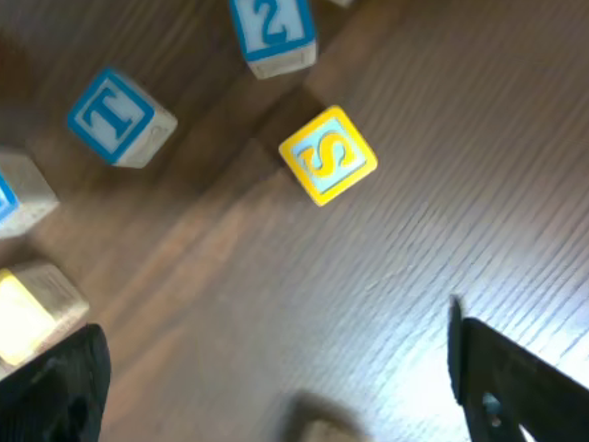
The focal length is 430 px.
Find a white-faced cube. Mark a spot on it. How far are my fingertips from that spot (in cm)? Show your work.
Where the fingertips would meet: pixel (274, 363), depth ≈ 9.5 cm
White-faced cube: pixel (122, 122), depth ≈ 18.0 cm
Forward = object depth − fingertip depth = 18.0 − 9.5 = 8.5 cm
Right of the fingertips ≈ -6.4 cm
Down from the fingertips ≈ -6.9 cm
Distance = √(forward² + right² + down²) = √(8.5² + (-6.4)² + (-6.9)²) = 12.7 cm
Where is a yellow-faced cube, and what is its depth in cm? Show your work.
Location: (328, 154)
Edge pixels: (306, 125), (350, 186)
Span in the image = √((350 − 306)² + (186 − 125)²) = 75 px
Actual span ≈ 3.0 cm
Depth = focal length × actual span ÷ span in the image = 430 × 3.0 ÷ 75 = 17.2 cm
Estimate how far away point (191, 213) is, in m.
0.210
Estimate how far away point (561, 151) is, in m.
0.195
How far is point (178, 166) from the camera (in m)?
0.210
